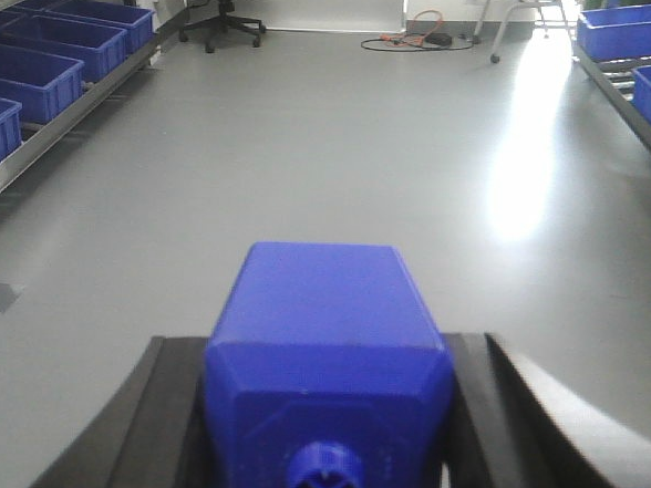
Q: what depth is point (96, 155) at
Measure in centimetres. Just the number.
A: 242.5
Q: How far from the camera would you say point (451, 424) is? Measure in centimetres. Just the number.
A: 9.4
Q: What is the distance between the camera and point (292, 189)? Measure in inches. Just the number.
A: 84.9
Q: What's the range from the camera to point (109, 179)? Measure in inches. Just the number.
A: 88.4
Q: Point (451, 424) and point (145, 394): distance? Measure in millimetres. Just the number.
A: 51
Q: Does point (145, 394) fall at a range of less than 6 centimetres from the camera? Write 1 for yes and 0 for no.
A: 0
